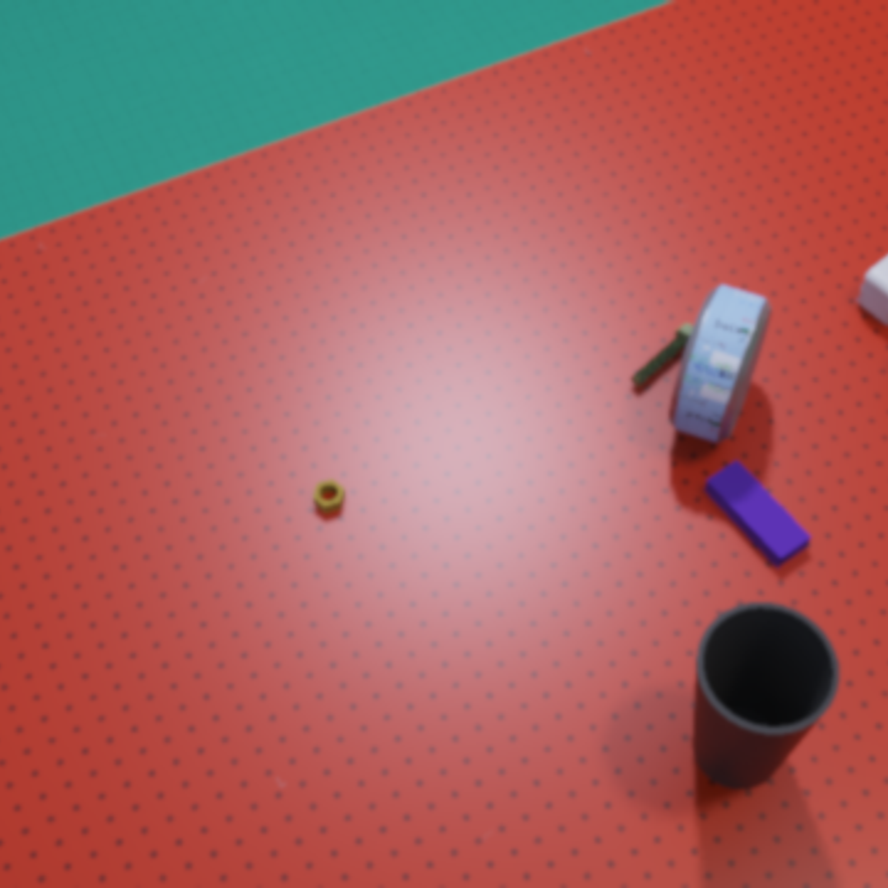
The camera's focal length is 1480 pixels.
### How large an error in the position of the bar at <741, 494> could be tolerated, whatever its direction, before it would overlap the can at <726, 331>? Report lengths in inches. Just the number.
0.5

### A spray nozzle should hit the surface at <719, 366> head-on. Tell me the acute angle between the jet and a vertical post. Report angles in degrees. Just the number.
38

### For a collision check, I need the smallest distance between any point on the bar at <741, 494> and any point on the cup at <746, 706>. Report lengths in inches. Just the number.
3.3

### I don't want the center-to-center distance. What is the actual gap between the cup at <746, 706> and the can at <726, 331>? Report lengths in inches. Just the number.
5.4

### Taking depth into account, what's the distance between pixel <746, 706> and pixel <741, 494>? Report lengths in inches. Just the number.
4.9

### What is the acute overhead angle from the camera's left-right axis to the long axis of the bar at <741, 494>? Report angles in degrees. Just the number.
55

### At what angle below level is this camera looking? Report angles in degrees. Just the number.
57

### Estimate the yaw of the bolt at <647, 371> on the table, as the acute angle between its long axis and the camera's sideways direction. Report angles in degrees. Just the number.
45

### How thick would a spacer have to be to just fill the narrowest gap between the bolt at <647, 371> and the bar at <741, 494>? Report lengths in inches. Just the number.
3.0

